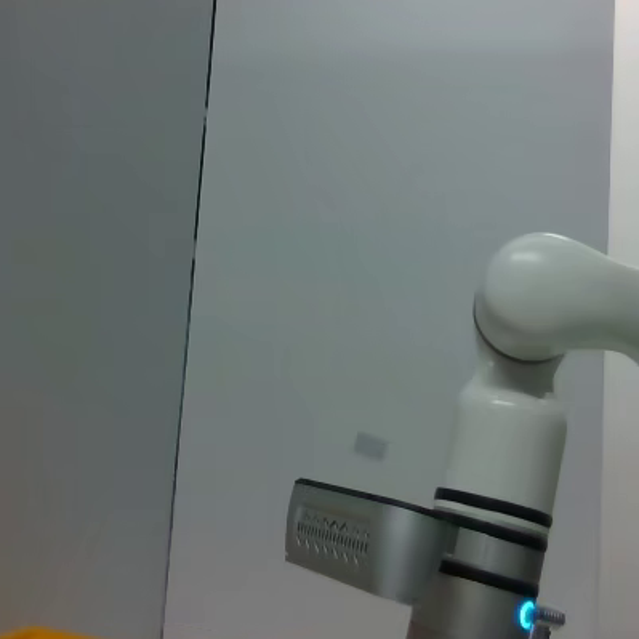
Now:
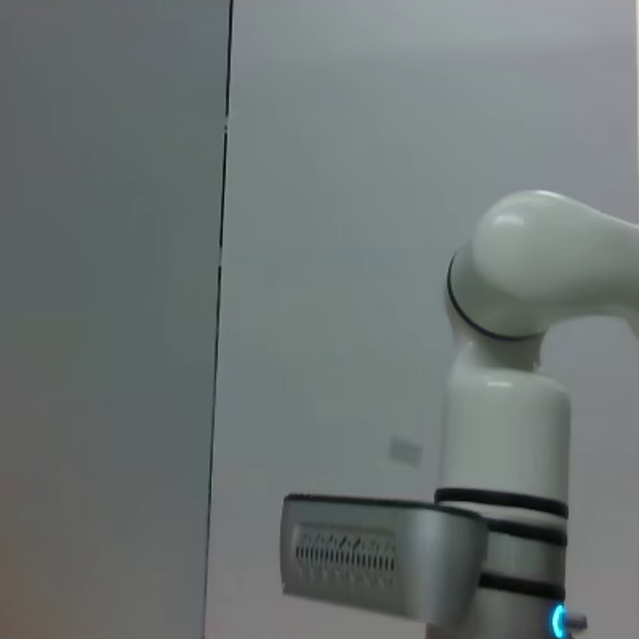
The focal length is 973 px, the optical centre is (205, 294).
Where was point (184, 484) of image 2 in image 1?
[151, 469]
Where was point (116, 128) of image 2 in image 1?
[96, 110]
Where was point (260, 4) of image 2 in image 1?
out of view
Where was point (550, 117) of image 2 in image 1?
[528, 119]
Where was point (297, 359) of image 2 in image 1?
[268, 349]
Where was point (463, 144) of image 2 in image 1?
[442, 142]
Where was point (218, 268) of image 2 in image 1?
[194, 256]
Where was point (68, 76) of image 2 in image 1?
[49, 54]
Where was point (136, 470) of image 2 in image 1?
[103, 453]
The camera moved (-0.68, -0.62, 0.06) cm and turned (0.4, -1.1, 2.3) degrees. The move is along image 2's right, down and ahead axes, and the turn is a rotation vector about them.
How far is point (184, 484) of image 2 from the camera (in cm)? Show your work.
Same point in image 1: (151, 469)
Lens distortion: small
Without the rotation = (151, 469) rotated by (-0.4, 1.1, -2.3) degrees = (177, 478)
Disparity in x = 177 − 184 = -7 px, too small to triangulate
Depth by eye ≈ 93.7 cm
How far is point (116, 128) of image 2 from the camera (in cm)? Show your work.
Same point in image 1: (96, 110)
Lens distortion: small
Without the rotation = (96, 110) rotated by (-0.4, 1.1, -2.3) degrees = (108, 122)
Disparity in x = 108 − 116 = -8 px, too small to triangulate
Depth by eye ≈ 83.7 cm
